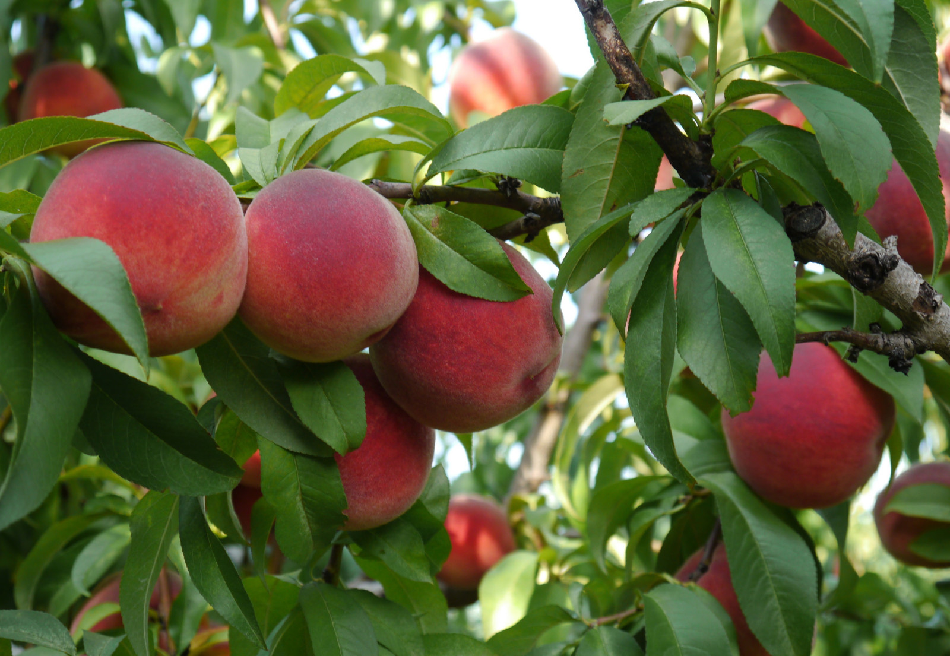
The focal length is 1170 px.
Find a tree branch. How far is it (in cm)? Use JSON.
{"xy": [559, 405], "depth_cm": 86.2}
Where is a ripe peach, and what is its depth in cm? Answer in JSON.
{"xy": [150, 242], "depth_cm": 36.9}
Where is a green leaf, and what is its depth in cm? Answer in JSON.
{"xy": [654, 357], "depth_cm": 41.7}
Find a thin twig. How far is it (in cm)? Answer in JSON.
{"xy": [708, 551], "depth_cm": 58.9}
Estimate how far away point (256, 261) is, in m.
0.40
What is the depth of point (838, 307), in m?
0.59
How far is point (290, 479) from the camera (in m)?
0.43
